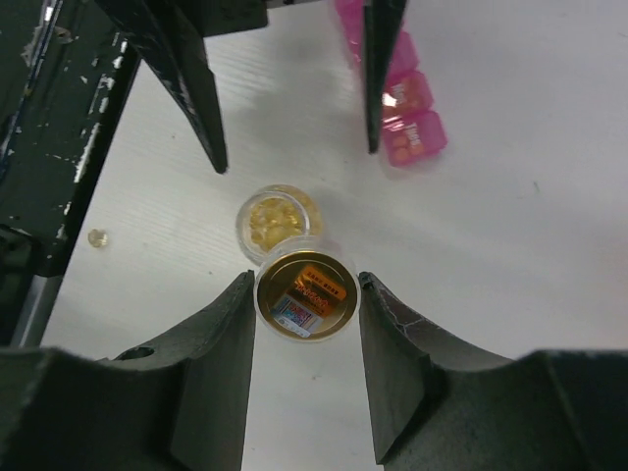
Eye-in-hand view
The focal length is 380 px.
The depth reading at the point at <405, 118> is 25 centimetres.
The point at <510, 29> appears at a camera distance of 27 centimetres.
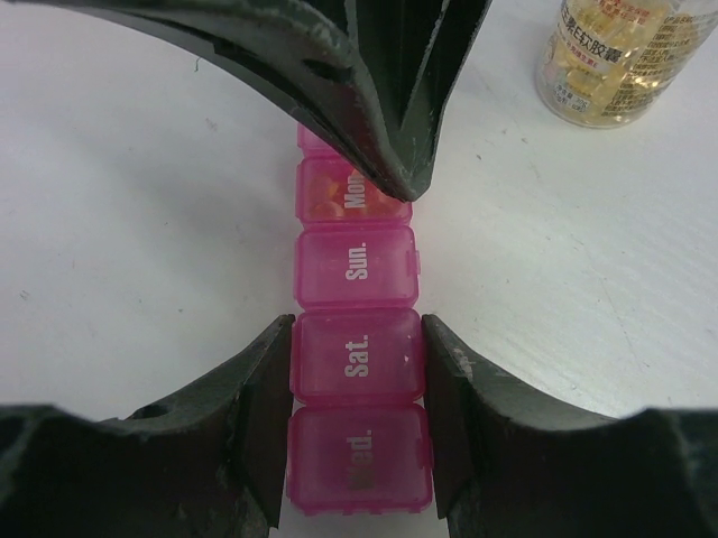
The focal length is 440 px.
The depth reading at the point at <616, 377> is 15 centimetres.
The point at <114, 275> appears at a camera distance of 17 centimetres.
